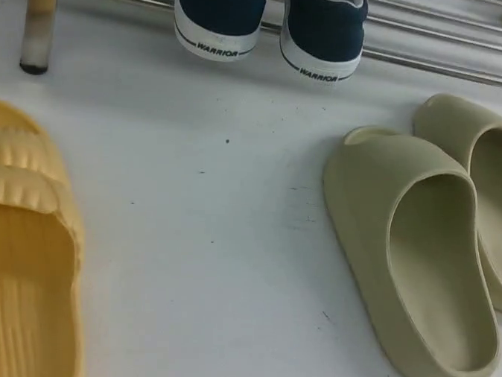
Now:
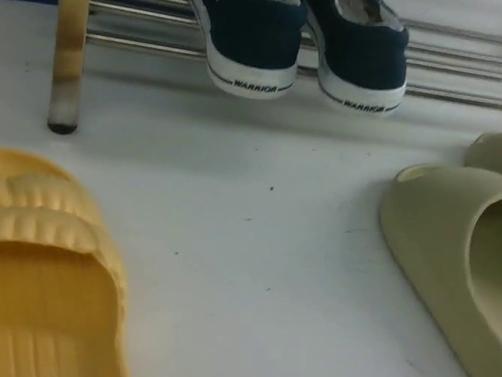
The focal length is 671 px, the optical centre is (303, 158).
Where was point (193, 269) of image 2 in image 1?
[147, 218]
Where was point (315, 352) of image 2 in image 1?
[247, 301]
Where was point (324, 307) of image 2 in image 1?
[260, 259]
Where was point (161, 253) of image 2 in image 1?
[119, 202]
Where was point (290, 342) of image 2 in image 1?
[226, 291]
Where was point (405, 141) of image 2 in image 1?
[361, 95]
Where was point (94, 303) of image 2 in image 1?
[54, 253]
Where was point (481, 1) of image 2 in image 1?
out of view
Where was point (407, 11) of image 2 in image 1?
out of view
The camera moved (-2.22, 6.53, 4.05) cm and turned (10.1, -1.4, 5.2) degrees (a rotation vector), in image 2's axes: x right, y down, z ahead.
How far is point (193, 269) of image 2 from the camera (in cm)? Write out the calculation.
Same point in image 1: (147, 218)
Lens distortion: small
Without the rotation = (147, 218) rotated by (-10.1, 1.4, -5.2) degrees = (171, 353)
Disparity in y = 353 - 269 = 84 px
Pixels from centre = 353 - 158 = 195 px
Depth = (focal length · move down - pixels from centre · move ahead) / disparity = (671 · 6.53 - 195 · 4.05) / 84 = (4381.63 - 789.75) / 84 = 3591.88 / 84 = 42.8 cm
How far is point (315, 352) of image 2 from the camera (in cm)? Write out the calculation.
Same point in image 1: (247, 301)
Lens distortion: small
Without the rotation = (247, 301) rotated by (-10.1, 1.4, -5.2) degrees = (280, 434)
Disparity in y = 434 - 352 = 82 px
Pixels from centre = 434 - 158 = 276 px
Depth = (focal length · move down - pixels from centre · move ahead) / disparity = (671 · 6.53 - 276 · 4.05) / 82 = (4381.63 - 1117.8) / 82 = 3263.83 / 82 = 39.8 cm
